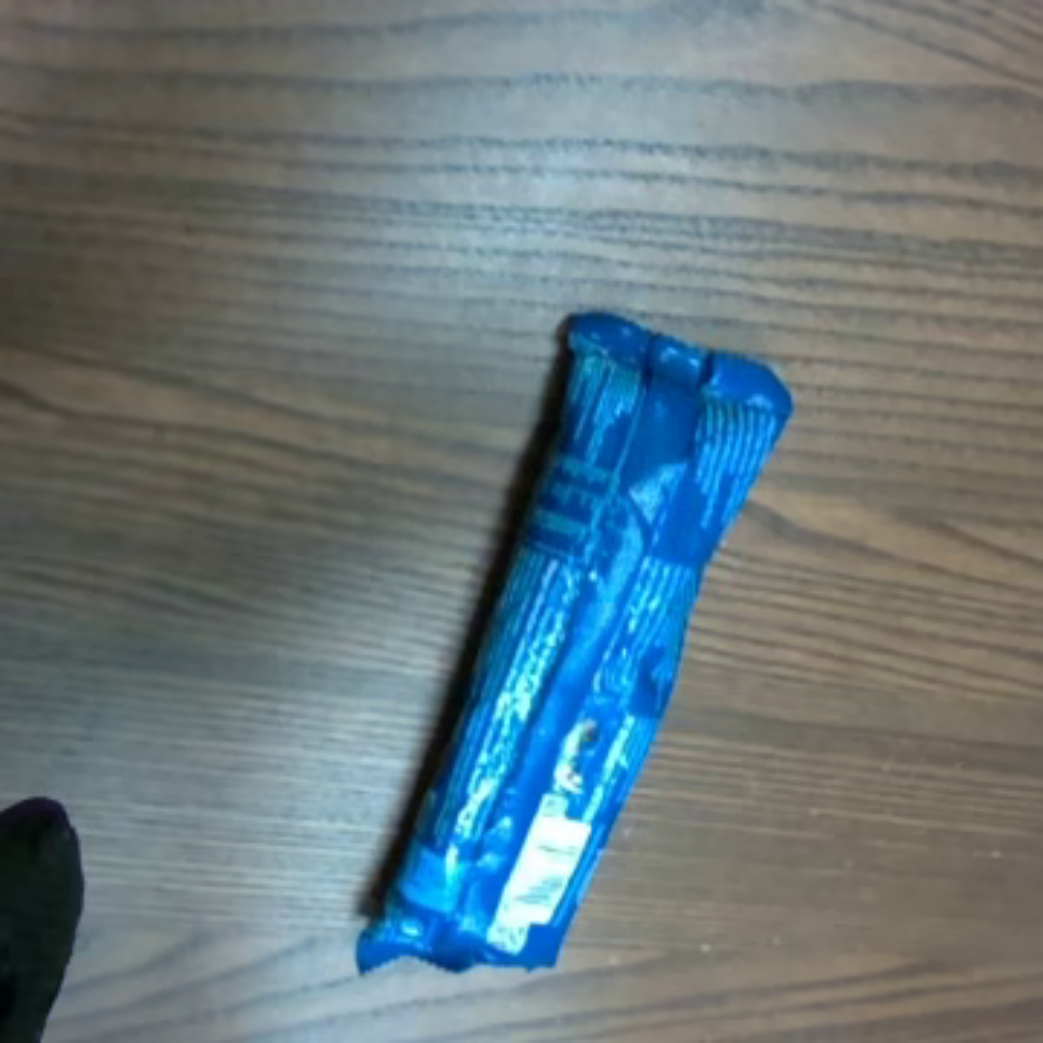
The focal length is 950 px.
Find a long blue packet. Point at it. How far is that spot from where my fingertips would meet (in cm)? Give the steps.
Where the fingertips would meet: pixel (552, 856), depth ≈ 9.5 cm
Long blue packet: pixel (676, 407), depth ≈ 23.6 cm
Forward = object depth − fingertip depth = 23.6 − 9.5 = 14.1 cm
Right of the fingertips ≈ 3.0 cm
Down from the fingertips ≈ -6.3 cm
Distance = √(forward² + right² + down²) = √(14.1² + 3.0² + (-6.3)²) = 15.7 cm
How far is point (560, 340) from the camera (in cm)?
24.6
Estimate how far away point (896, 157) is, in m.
0.252
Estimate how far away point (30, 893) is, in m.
0.088
